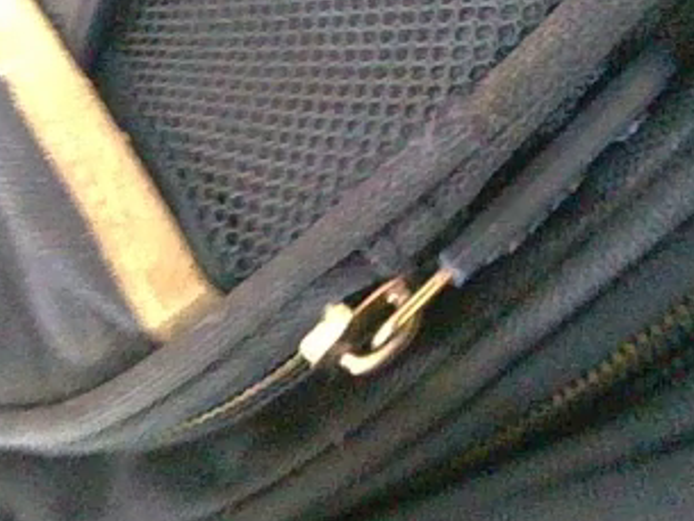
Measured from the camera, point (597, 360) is 9.8 centimeters away.
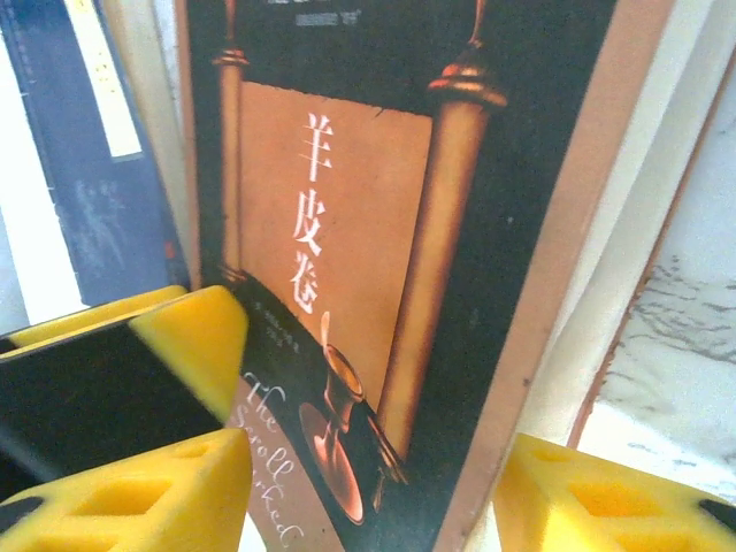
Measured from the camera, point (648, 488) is 6.7 centimeters away.
